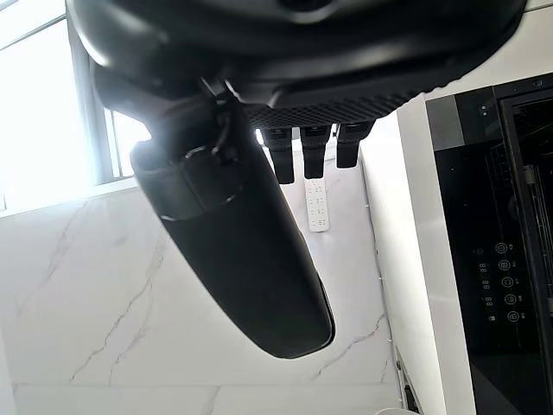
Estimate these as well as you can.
the surface at (499, 261) camera distance ... 391 millimeters.
range to the surface at (221, 270) ... 68 millimeters.
range to the surface at (371, 236) ... 845 millimeters.
d(the surface at (344, 204), the surface at (499, 261)) ... 509 millimeters.
